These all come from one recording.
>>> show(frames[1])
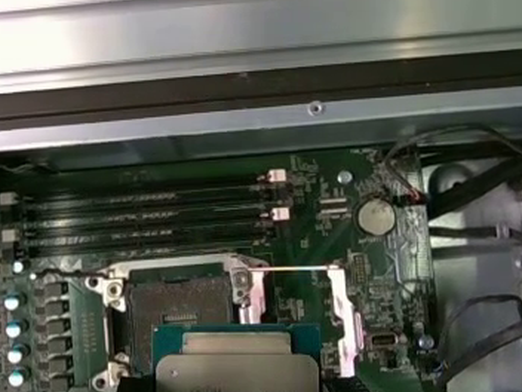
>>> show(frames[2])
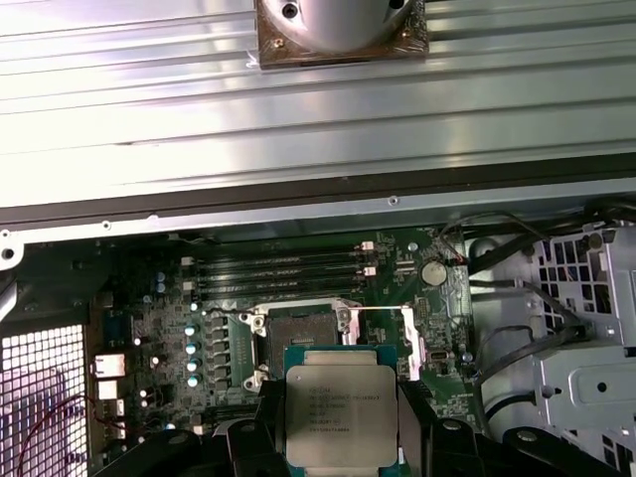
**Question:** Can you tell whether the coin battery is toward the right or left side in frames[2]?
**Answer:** right

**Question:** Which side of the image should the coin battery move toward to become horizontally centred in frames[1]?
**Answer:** left

